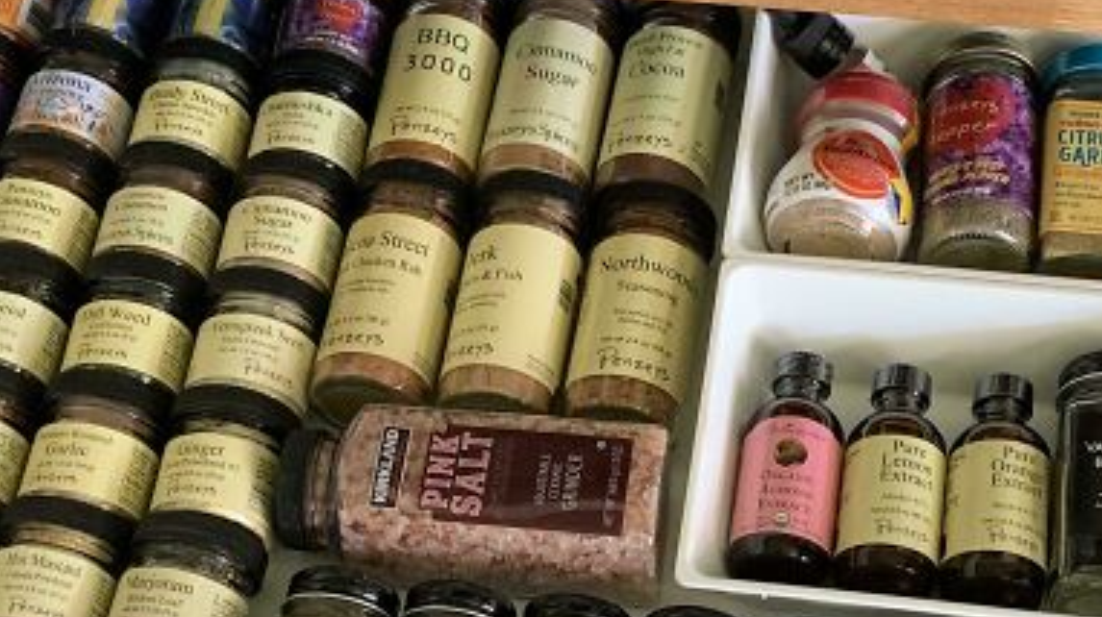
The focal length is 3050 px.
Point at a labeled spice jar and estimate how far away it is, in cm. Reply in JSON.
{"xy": [480, 497], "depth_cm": 113.3}
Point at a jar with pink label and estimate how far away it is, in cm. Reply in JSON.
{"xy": [788, 480], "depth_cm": 114.6}
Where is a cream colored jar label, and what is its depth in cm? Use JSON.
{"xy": [517, 304], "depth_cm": 116.9}
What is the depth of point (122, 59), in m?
1.227
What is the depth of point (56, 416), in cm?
116.7
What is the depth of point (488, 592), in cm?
113.4
